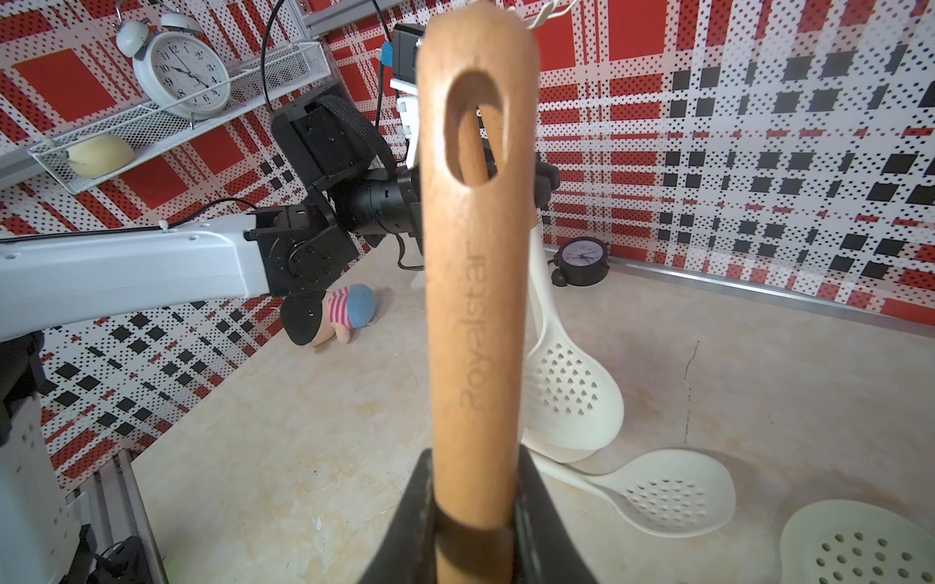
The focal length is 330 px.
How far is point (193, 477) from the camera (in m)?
0.53
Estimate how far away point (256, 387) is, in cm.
64.0
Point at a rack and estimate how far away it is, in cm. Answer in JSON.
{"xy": [154, 130], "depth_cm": 51.1}
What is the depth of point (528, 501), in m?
0.07
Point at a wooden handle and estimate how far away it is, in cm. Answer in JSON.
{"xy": [475, 217], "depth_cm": 5.4}
